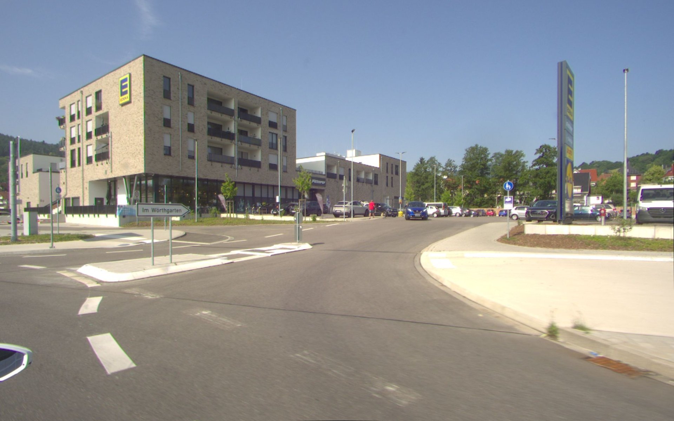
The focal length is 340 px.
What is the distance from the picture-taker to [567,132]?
57.0 ft

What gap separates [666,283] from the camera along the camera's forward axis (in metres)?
7.22

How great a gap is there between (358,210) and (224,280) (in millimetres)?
26790

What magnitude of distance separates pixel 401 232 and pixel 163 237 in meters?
15.1

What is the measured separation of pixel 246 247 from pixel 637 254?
16.0m

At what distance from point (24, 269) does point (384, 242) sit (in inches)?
557

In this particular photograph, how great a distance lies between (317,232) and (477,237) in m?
10.2

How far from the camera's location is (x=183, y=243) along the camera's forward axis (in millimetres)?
19330

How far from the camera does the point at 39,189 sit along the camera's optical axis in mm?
57565

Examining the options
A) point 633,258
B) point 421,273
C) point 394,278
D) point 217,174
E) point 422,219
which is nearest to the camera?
point 394,278

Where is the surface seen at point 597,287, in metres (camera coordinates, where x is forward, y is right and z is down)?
(6.96, 5.26, 1.36)

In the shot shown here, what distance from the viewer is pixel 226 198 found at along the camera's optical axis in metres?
40.3

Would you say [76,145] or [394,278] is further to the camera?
[76,145]

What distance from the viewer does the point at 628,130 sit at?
18.1 metres

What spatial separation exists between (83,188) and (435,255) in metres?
51.7

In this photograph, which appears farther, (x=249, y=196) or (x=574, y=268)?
(x=249, y=196)

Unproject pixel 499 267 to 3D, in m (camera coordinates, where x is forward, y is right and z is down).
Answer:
(9.81, 4.62, 1.37)

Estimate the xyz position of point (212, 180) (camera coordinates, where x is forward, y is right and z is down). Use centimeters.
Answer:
(4585, -1665, -467)

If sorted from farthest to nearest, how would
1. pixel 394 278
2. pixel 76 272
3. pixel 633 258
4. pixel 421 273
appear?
pixel 633 258, pixel 76 272, pixel 421 273, pixel 394 278

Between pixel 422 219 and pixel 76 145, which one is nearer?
pixel 422 219

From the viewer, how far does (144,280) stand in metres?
8.99

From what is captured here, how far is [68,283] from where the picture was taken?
28.2 ft

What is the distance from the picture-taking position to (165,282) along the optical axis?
8.52 meters
